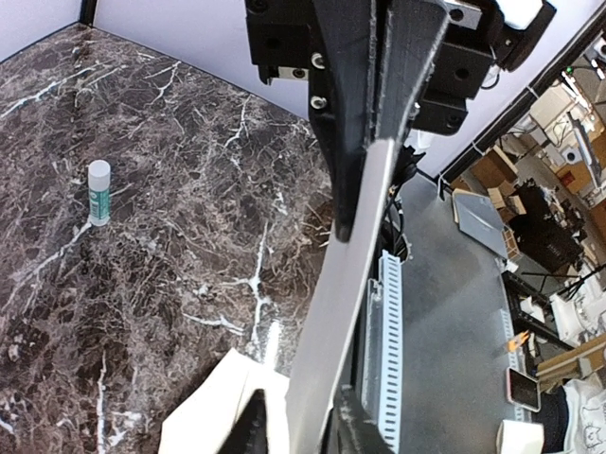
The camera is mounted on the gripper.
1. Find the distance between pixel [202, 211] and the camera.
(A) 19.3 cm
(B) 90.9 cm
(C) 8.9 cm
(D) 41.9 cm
D
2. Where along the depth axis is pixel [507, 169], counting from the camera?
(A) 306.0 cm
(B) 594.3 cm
A
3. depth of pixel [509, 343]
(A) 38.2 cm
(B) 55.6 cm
B
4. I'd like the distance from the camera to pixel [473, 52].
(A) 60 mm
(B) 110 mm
B
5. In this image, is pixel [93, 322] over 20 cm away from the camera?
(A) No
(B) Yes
B
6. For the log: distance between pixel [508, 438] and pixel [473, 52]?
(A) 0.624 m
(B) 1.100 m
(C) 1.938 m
A
